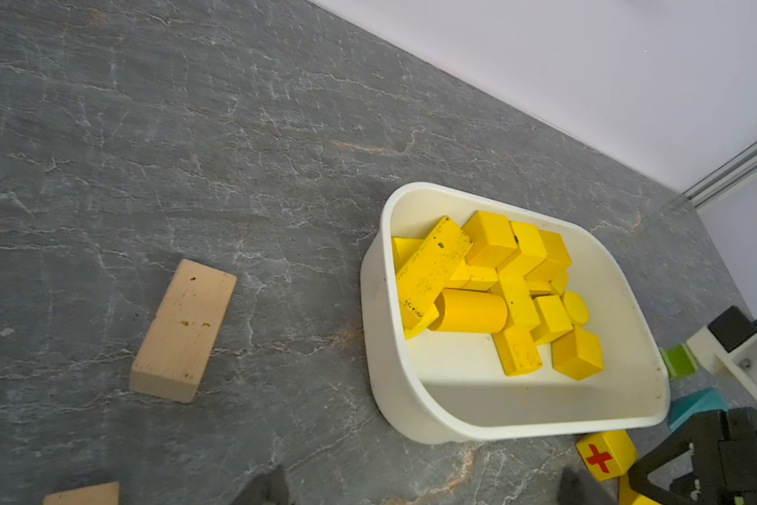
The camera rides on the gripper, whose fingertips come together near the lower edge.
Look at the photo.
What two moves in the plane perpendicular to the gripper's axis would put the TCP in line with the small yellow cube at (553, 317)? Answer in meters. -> 0.117 meters to the right; 0.116 meters down
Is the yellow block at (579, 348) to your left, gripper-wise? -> no
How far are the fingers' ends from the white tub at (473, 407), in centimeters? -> around 22.1 centimeters
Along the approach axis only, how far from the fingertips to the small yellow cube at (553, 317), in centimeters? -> around 23.4 centimeters
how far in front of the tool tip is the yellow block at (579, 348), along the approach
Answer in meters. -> around 0.220 meters
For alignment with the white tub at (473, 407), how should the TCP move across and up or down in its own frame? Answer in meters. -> 0.043 meters to the right; 0.141 meters down
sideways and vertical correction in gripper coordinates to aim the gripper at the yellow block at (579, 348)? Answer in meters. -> 0.137 meters to the right; 0.136 meters down
